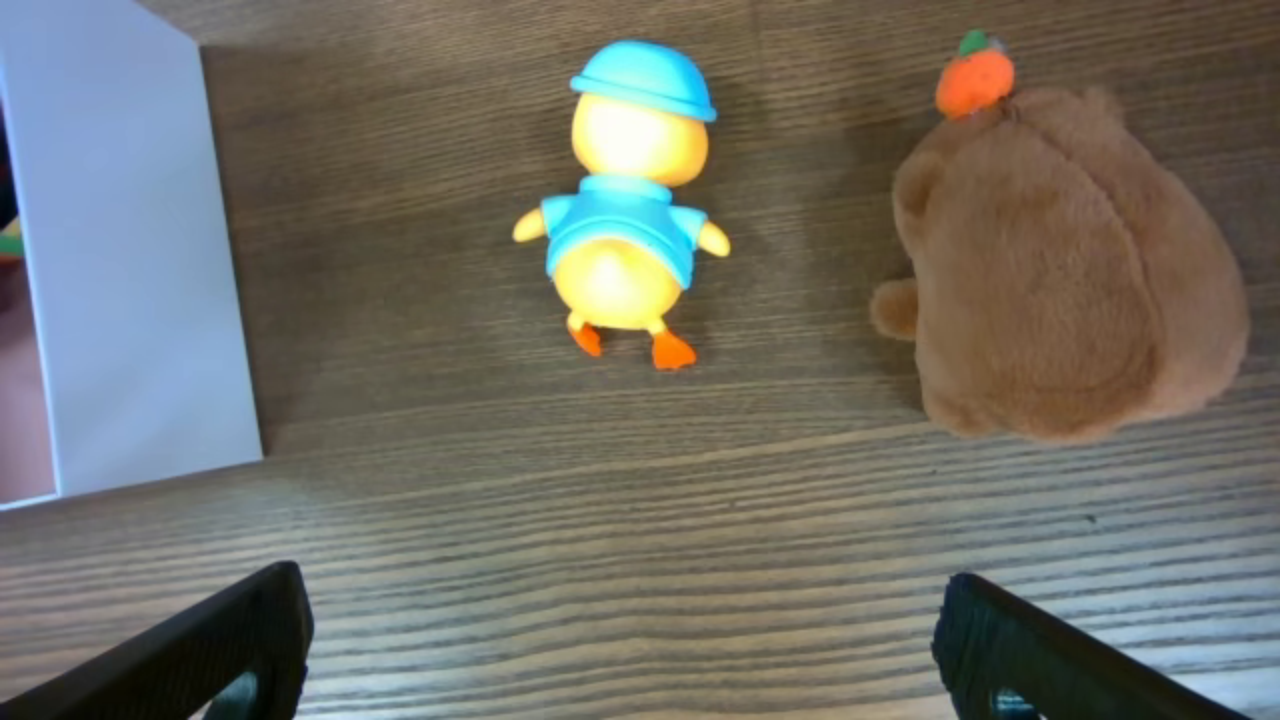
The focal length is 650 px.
the blue hat size along longest axis: 4 cm
